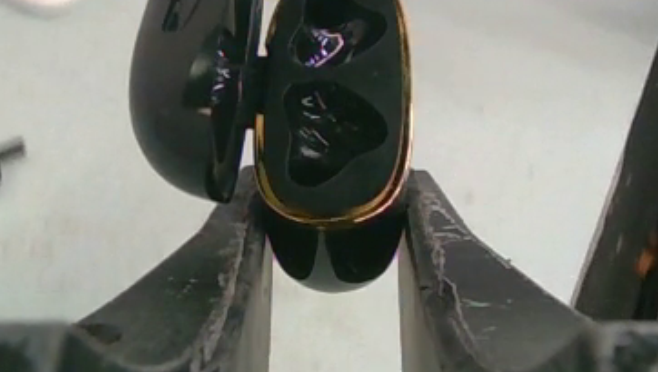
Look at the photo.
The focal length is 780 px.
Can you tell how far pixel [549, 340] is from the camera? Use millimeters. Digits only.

75

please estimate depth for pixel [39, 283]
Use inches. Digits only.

12.2

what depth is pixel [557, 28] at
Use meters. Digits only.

0.436

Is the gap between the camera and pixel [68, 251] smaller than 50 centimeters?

Yes.

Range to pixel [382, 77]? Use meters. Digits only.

0.119

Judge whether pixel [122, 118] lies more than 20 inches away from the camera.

No.

